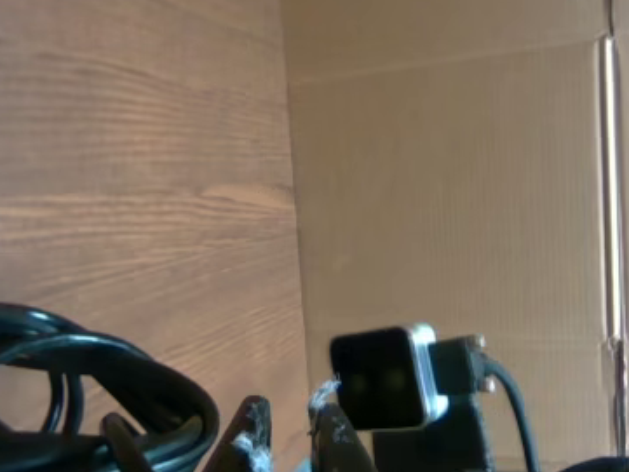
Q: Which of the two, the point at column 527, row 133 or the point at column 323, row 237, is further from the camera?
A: The point at column 323, row 237 is the farther one.
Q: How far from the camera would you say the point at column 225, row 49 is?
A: Depth: 70.2 cm.
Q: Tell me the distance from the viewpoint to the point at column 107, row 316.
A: 50.2 cm or so.
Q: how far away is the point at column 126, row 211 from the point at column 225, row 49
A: 27.9 cm or so.
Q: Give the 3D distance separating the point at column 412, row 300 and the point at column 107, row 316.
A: My estimate is 45.6 cm.
